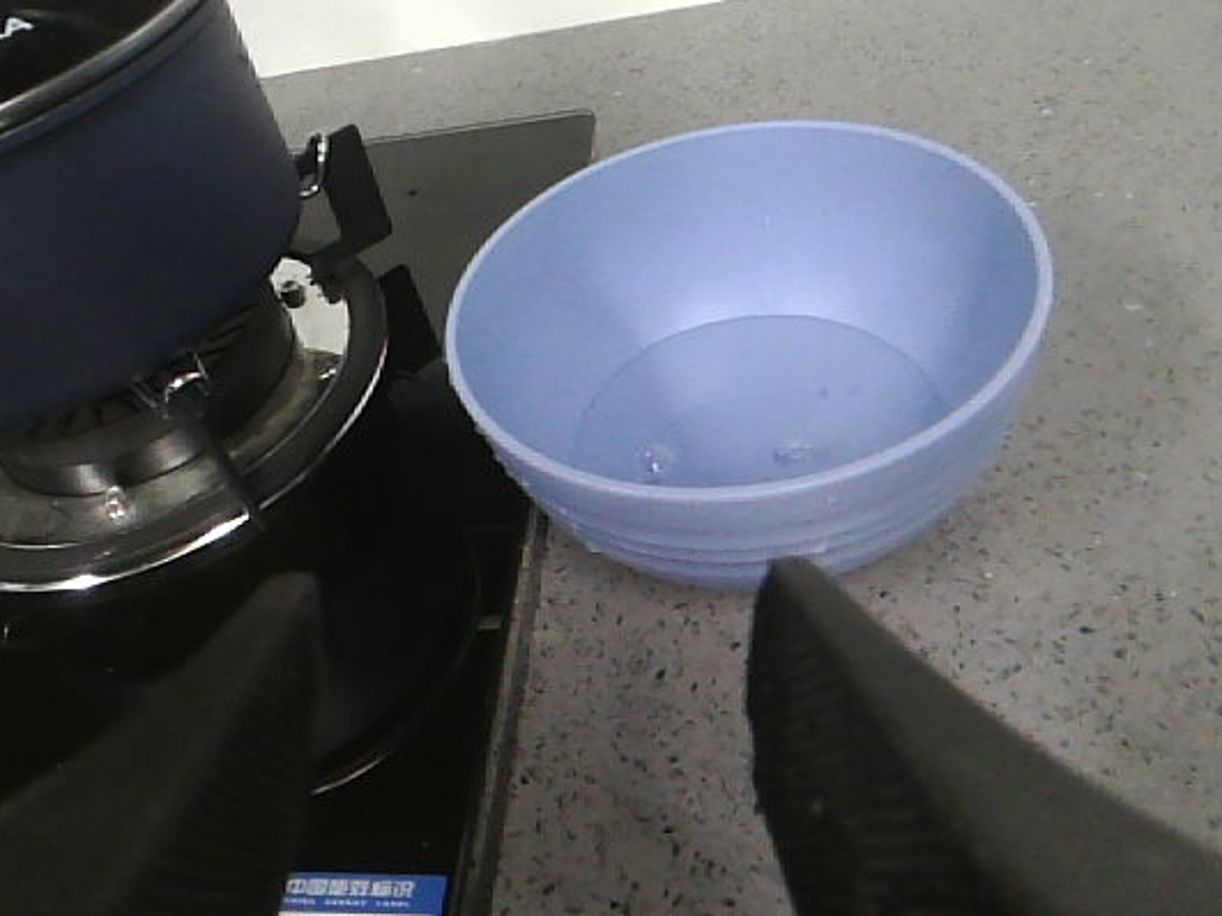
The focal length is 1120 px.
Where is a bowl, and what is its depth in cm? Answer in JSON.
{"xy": [744, 350], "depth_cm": 35.2}
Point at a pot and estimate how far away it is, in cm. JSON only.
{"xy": [47, 185], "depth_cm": 28.3}
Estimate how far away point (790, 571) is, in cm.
11.0
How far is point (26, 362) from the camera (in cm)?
30.7
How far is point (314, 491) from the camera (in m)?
0.363
